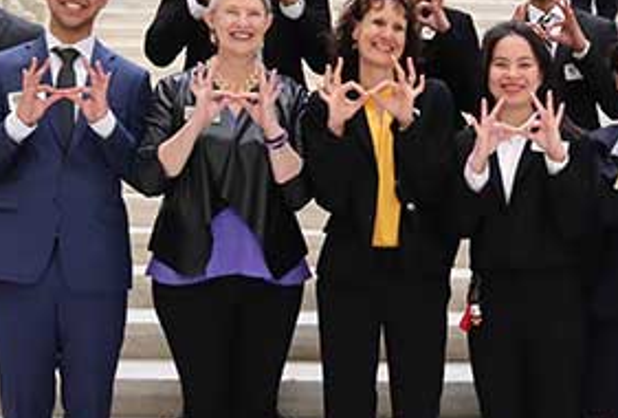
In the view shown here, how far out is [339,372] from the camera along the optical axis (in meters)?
3.26

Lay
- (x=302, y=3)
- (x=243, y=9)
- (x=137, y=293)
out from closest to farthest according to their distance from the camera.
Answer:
(x=243, y=9) → (x=302, y=3) → (x=137, y=293)

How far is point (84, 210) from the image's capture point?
3.23 meters

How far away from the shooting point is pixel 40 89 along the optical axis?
3.08 meters

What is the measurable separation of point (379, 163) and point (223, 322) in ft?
2.06

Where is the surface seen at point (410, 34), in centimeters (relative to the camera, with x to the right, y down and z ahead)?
(30, -51, 329)

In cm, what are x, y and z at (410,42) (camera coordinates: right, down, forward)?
(30, -49, 331)

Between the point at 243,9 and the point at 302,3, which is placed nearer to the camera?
the point at 243,9

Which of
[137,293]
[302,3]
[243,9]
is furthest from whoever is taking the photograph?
[137,293]

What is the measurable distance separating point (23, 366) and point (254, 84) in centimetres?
103

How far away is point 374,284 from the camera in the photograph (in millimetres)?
3218

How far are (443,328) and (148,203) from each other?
7.53 feet

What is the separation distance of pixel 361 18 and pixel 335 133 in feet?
1.10

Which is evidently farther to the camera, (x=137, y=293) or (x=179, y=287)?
(x=137, y=293)

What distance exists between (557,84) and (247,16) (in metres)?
1.18

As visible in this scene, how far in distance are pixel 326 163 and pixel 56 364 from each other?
978mm

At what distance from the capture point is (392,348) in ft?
10.7

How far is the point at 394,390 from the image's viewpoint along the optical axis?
3289mm

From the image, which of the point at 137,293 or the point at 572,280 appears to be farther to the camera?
the point at 137,293

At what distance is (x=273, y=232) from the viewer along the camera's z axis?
3.21 m

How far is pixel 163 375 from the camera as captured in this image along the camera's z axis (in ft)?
13.8

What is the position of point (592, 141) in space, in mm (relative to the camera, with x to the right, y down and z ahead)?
(823, -195, 3264)

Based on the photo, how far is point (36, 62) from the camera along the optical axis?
311 centimetres
